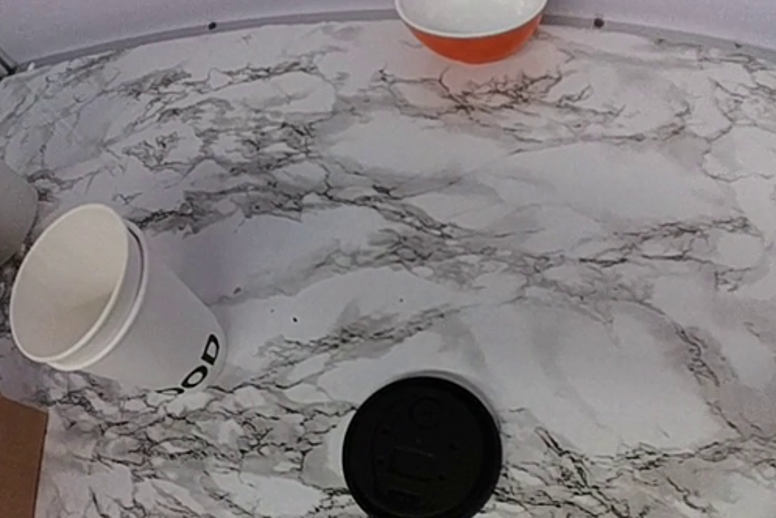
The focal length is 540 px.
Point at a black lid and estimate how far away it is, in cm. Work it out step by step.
Location: (423, 442)
Opposite edges: (343, 454), (500, 454)
Size in the image = 500 - 343 = 157 px
Real size ≈ 8.7 cm
Depth = focal length · real size / size in the image = 540 · 8.7 / 157 = 29.9 cm
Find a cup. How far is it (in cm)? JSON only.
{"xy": [128, 309], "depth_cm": 23.5}
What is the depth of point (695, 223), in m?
0.309
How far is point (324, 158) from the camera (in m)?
0.392
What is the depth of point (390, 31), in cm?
43.5
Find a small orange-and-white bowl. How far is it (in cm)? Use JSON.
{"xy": [471, 5], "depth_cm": 39.1}
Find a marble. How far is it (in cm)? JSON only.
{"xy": [630, 234], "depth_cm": 31.7}
